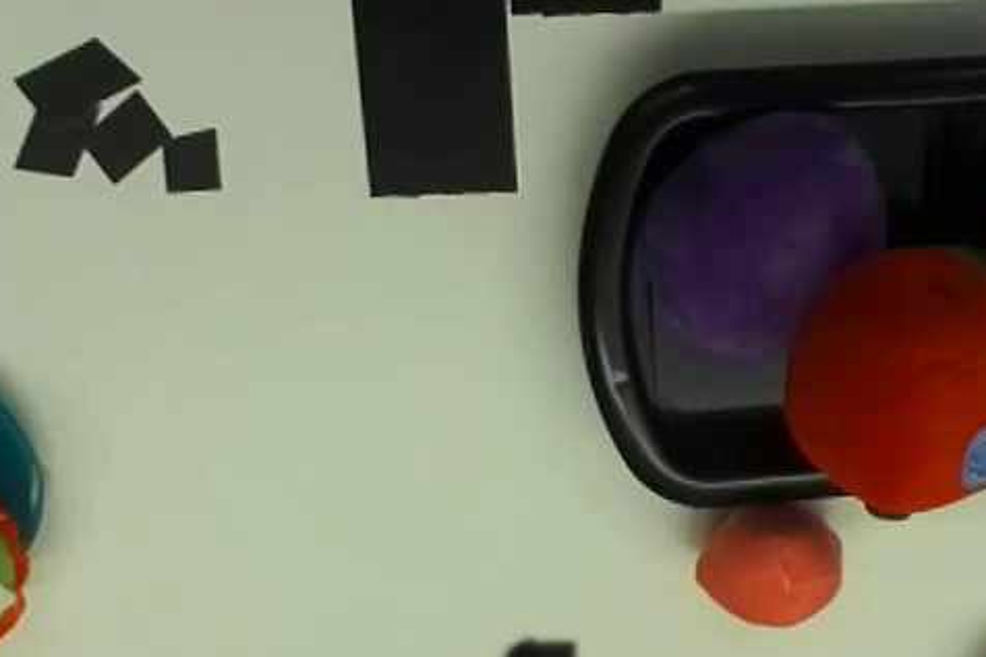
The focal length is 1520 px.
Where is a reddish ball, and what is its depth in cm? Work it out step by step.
Pixel: (914, 401)
Opposite edges: (864, 260), (950, 502)
Size in pixels = sqrt((950 - 864)^2 + (502 - 260)^2) = 257 px
Real size: about 7.9 cm
Depth = focal length * real size / size in pixels = 1520 * 7.9 / 257 = 46.7 cm
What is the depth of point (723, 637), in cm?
60.7
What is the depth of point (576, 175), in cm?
51.9
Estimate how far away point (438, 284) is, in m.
0.530
